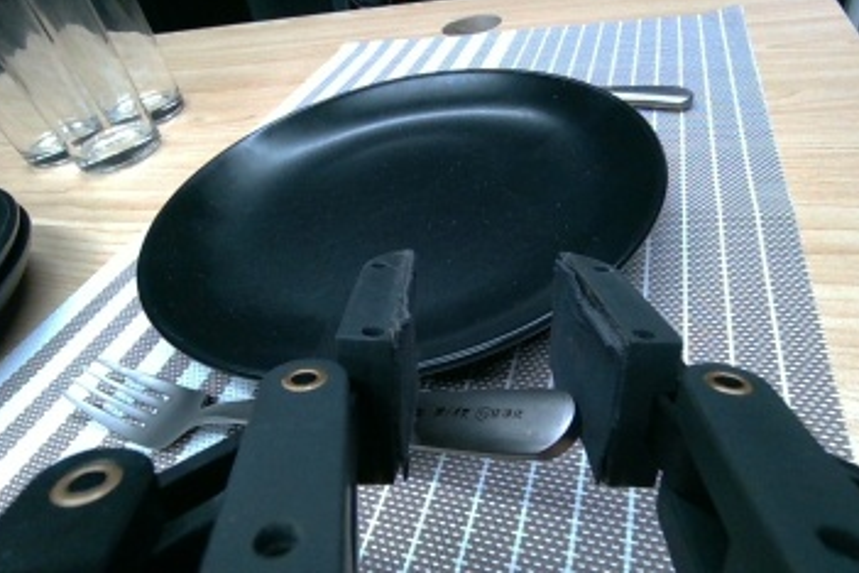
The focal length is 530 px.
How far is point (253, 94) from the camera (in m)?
0.41
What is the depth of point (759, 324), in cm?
16.5
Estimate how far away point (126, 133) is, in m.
0.34
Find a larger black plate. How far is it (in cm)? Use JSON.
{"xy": [490, 170], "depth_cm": 24.5}
